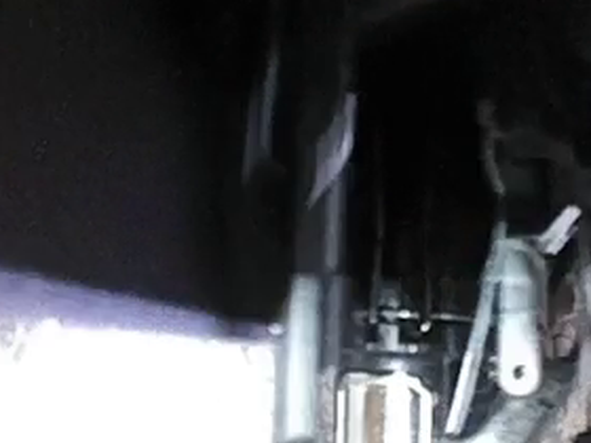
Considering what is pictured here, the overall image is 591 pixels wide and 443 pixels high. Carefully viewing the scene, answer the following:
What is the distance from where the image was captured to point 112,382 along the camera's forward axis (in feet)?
0.440

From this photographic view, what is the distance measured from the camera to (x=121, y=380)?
0.134 m

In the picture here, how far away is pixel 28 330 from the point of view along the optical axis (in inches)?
5.53

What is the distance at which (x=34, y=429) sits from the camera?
0.435 ft

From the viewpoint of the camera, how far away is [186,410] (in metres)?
0.130

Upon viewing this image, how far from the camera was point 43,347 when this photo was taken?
0.454 ft

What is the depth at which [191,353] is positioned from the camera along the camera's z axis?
134mm
